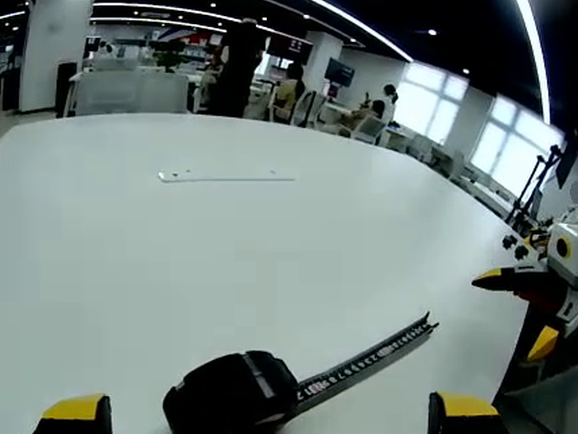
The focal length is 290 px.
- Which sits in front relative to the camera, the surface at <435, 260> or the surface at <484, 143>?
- the surface at <435, 260>
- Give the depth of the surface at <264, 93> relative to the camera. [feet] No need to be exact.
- 12 ft
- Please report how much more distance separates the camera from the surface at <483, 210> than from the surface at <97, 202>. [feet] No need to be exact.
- 3 ft
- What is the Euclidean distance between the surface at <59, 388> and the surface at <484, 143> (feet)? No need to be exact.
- 20 ft
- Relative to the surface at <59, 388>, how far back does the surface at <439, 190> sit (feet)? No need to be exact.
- 4 ft
